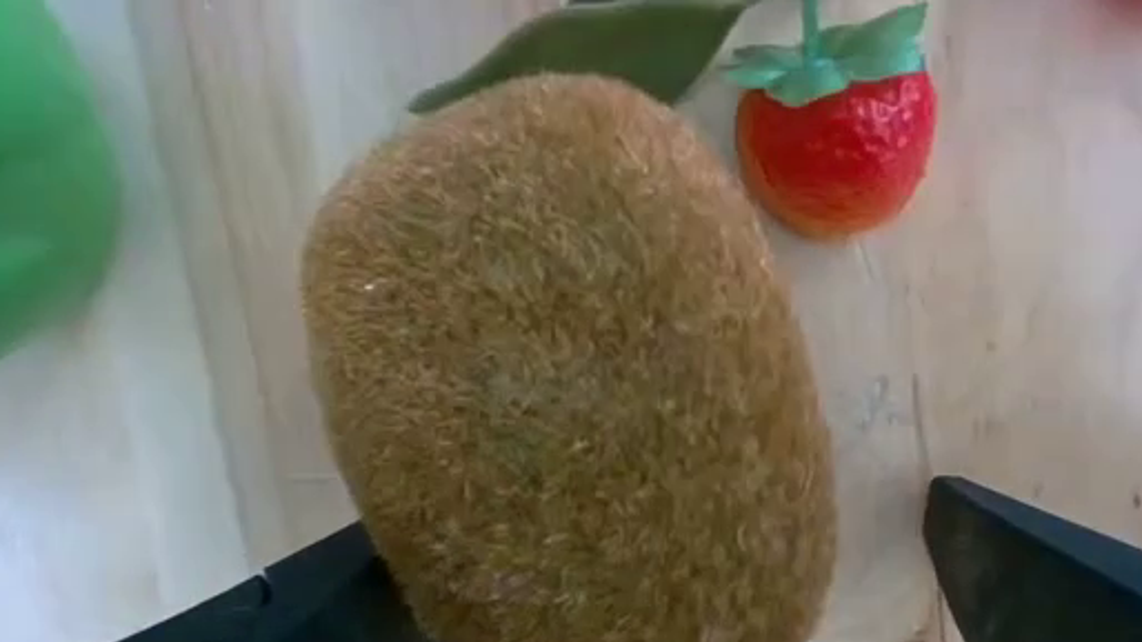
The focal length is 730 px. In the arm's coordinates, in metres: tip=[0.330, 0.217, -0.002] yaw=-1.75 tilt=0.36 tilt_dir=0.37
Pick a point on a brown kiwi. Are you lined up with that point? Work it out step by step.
Brown kiwi: at (572, 400)
Where the gripper would land: (715, 522)
Gap right in the picture: about -0.010 m
Gap up in the picture: about 0.021 m
Picture right, in the arm's axes = (cos(yaw), sin(yaw)) = (cos(-1.75), sin(-1.75)) = (-0.178, -0.984)
Picture up, in the arm's axes = (-sin(yaw), cos(yaw)) = (0.984, -0.178)
Move = gap right * picture right + gap up * picture up = -0.010 * (-0.178, -0.984) + 0.021 * (0.984, -0.178) = (0.022, 0.006) m
New position = tip + move = (0.330, 0.217) + (0.022, 0.006) = (0.352, 0.223) m
Distance to move = sqrt(0.022^2 + 0.006^2) = 0.023 m
Lined up (within 0.02 m)? 0.023 >= 0.02, so no
